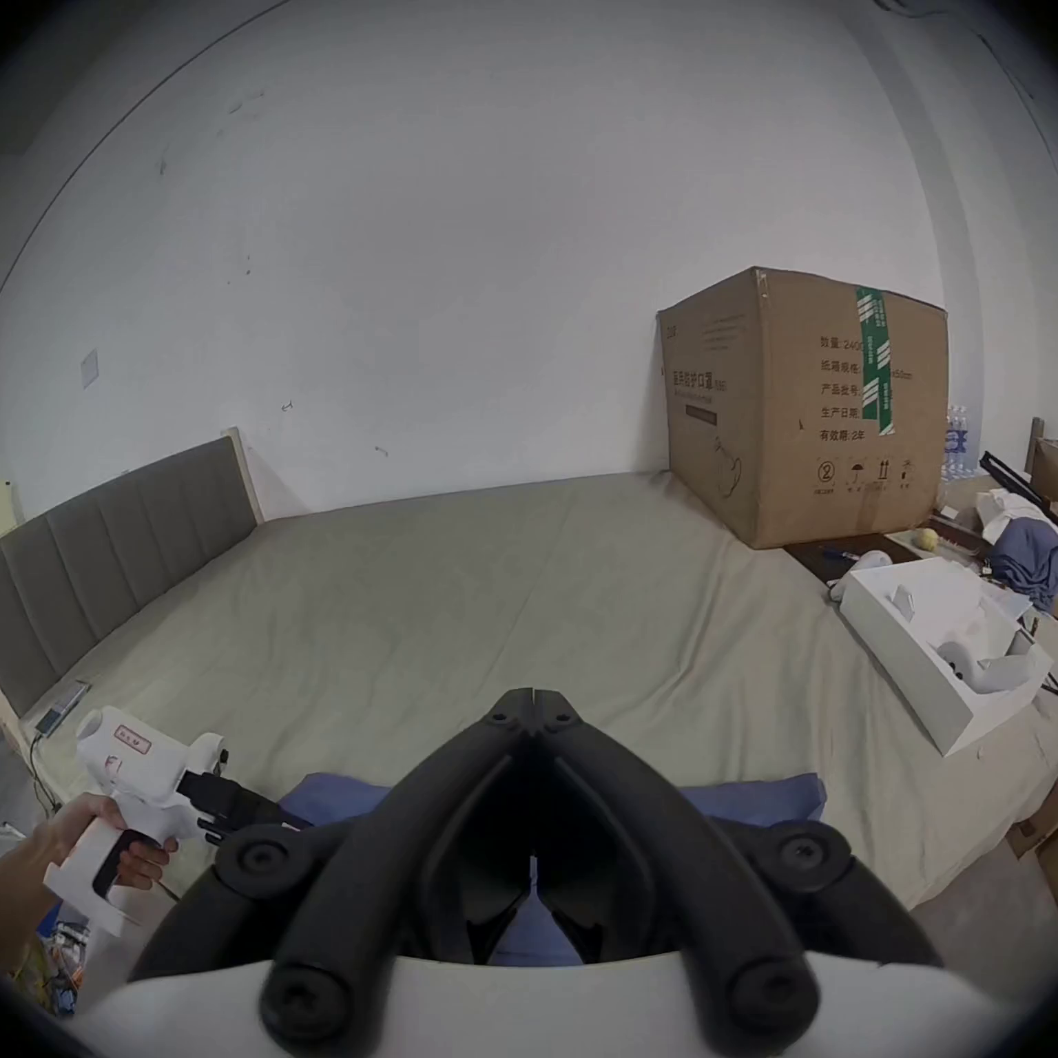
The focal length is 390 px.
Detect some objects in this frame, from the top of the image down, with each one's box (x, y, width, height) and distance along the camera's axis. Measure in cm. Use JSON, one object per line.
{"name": "large brown cardboard box", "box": [659, 268, 289, 280], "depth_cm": 54.7}
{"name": "blue cloth", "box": [280, 773, 546, 193], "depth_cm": 28.6}

